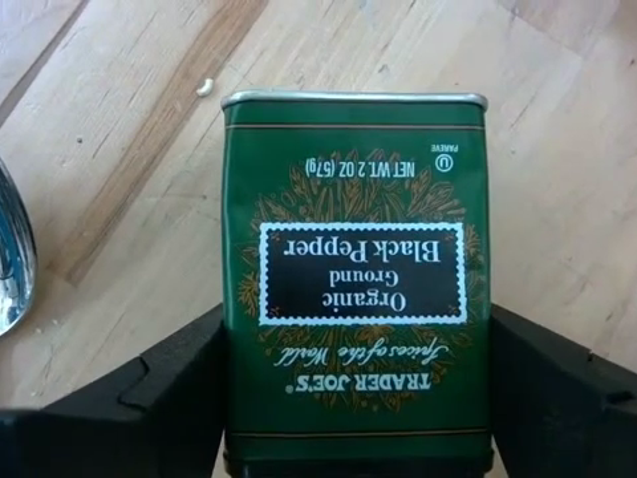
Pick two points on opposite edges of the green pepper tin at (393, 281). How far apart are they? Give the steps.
Real size ≈ 5.3 cm
Edge pixels: (223, 284), (487, 280)
Size in pixels = √((487 − 223)² + (284 − 280)²) = 264 px
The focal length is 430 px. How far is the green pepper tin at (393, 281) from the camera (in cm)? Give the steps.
Depth = focal length × real size / size in pixels = 430 × 5.3 / 264 = 8.6 cm
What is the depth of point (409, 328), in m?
0.085
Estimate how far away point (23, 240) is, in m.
0.104
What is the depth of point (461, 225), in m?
0.088
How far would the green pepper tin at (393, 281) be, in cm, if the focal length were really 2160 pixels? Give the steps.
Depth = focal length × real size / size in pixels = 2160 × 5.3 / 264 = 43.4 cm
